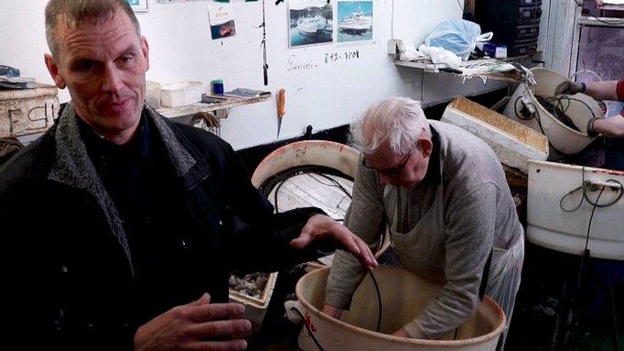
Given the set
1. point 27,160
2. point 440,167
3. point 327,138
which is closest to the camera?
point 27,160

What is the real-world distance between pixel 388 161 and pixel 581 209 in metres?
1.51

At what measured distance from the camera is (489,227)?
192 centimetres

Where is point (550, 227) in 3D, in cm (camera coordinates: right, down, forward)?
(125, 27, 298)

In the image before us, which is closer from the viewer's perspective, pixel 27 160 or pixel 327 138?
pixel 27 160

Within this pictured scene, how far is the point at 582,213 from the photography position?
2848 mm

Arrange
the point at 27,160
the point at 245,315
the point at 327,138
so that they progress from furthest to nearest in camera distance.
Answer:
the point at 327,138 → the point at 245,315 → the point at 27,160

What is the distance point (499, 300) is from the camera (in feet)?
7.66

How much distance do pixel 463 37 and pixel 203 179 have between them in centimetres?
294

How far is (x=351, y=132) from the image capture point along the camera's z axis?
213 centimetres

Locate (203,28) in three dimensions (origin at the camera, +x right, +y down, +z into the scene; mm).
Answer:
(-504, -685, 2728)

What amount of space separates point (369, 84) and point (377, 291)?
5.93 ft

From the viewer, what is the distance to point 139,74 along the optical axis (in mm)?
1306

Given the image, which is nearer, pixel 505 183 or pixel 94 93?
pixel 94 93

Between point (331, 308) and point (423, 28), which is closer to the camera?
point (331, 308)

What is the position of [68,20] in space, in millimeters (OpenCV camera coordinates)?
(-494, -314, 1200)

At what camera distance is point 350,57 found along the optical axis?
3420 mm

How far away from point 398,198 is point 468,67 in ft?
6.15

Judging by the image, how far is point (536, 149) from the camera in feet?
10.4

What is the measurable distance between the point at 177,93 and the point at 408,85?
73.5 inches

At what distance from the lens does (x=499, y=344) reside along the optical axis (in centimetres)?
199

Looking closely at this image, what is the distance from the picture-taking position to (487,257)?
1918mm

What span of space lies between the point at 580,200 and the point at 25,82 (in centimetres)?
249
